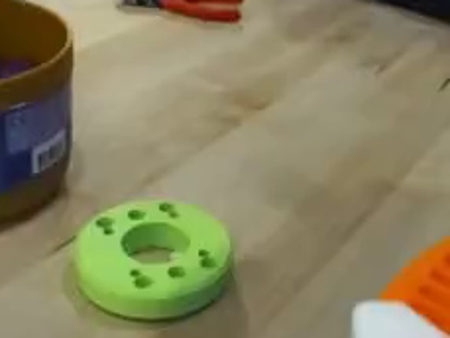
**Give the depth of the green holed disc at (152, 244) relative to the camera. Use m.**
Maybe 0.425 metres.

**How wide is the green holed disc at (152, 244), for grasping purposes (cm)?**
It's about 8.4 centimetres across.

